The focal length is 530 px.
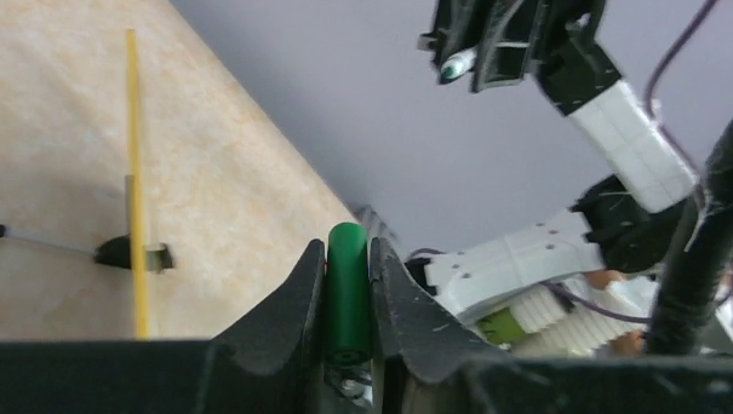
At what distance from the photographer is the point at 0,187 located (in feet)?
1.405

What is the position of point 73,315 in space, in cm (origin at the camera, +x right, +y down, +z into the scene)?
(-24.3, 9.0, 42.8)

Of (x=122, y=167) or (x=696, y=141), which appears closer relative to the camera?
(x=122, y=167)

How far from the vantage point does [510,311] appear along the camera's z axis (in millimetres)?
1038

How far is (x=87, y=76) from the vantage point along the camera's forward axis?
0.572 metres

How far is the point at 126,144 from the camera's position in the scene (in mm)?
570

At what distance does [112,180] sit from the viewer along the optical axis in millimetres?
530

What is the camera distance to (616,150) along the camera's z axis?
48.8 cm

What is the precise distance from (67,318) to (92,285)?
0.132ft

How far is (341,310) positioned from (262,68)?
0.824 m

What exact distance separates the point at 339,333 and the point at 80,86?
0.560 m

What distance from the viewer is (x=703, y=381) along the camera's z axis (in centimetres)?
3.3

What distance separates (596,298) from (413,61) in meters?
0.558

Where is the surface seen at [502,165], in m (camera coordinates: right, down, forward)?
(0.234, -0.073, 0.912)

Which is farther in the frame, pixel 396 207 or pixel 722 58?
pixel 396 207

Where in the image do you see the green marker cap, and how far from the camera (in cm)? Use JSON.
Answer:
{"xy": [347, 292], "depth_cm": 12.5}

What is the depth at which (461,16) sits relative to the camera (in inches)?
11.17

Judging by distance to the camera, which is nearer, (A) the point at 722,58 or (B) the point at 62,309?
(B) the point at 62,309
